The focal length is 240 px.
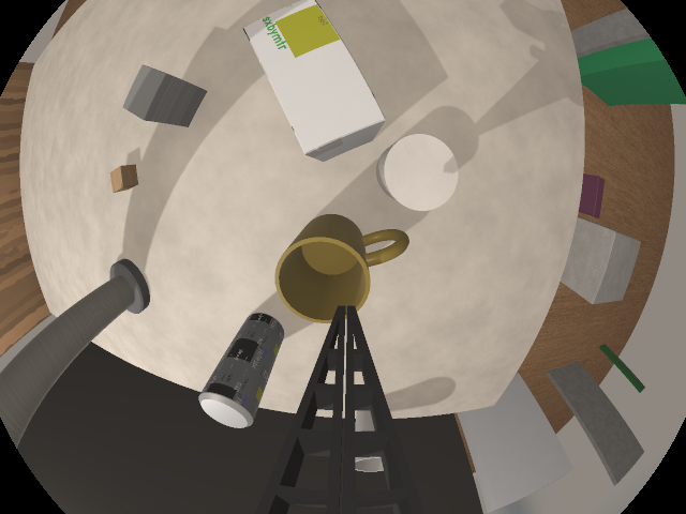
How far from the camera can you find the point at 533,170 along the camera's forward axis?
197 mm

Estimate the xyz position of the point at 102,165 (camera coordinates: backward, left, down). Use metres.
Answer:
(-0.204, 0.368, -0.140)

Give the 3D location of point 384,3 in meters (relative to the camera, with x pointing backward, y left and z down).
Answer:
(-0.141, -0.044, -0.268)

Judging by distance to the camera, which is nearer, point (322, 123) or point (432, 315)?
point (322, 123)

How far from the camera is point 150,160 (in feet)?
0.678

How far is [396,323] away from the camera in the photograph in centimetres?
26.9

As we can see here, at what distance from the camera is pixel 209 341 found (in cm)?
29.6

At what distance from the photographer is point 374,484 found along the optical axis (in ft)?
1.107

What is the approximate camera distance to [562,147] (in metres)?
0.181

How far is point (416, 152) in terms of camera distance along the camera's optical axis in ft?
0.501

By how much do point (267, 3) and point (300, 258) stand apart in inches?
11.76

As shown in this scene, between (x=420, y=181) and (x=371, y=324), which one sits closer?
(x=420, y=181)

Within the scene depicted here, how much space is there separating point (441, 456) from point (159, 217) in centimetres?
72.9

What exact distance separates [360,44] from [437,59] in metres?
0.079

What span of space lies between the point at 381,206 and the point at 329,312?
0.112 meters

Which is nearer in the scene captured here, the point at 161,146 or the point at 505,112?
the point at 505,112

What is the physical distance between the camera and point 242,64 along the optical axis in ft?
0.564
